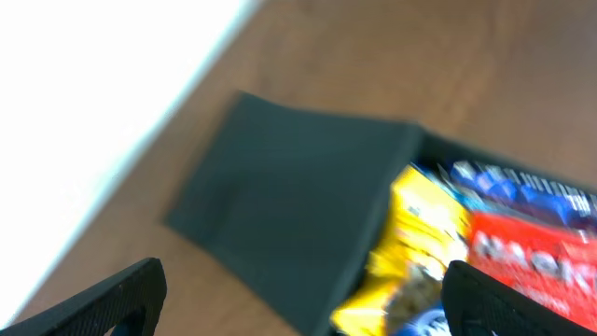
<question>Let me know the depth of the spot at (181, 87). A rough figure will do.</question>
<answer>45 centimeters from the camera.</answer>
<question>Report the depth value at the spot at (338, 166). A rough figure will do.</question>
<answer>That's 31 centimeters.</answer>
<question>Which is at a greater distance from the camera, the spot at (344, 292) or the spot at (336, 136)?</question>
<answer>The spot at (336, 136) is deeper.</answer>
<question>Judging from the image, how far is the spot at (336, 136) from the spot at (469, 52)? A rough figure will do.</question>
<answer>My estimate is 20 centimeters.</answer>
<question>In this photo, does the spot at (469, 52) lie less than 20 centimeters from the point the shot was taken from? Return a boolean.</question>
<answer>False</answer>
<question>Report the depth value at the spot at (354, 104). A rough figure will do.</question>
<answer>I'd say 38 centimeters.</answer>
